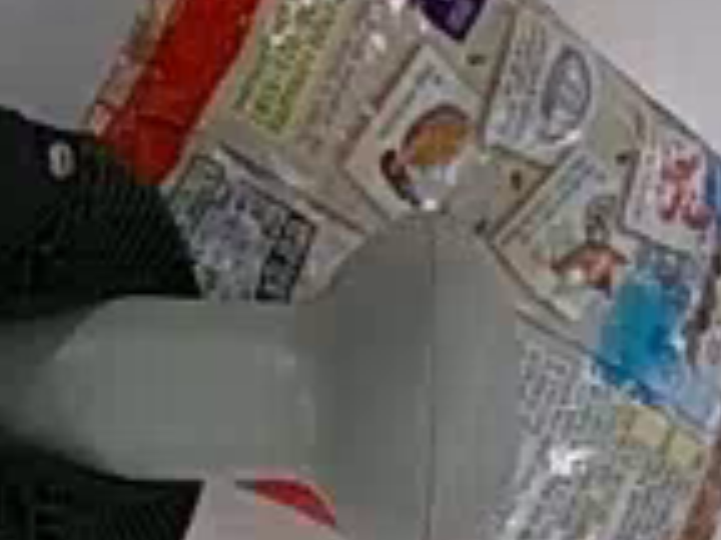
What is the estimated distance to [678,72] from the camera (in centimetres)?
39.3

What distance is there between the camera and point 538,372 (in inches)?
11.25

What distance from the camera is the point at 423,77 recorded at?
28.0 cm

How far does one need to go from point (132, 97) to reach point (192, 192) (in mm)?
25

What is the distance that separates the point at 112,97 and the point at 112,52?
3.6cm

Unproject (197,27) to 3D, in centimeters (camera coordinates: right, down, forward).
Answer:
(-3.5, -5.4, 26.1)

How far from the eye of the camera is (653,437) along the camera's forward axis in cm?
30.0

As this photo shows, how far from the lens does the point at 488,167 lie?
289 mm

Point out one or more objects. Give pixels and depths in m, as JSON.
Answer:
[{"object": "scanner handle", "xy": [182, 387], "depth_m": 0.200}, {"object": "bag", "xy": [458, 157], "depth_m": 0.285}]

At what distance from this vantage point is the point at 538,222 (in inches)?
11.60

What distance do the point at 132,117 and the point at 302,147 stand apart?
38 millimetres

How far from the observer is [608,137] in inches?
12.05

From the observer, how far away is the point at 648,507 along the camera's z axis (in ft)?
0.971

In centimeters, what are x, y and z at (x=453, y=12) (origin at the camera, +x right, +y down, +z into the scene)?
(2.5, -6.5, 28.5)
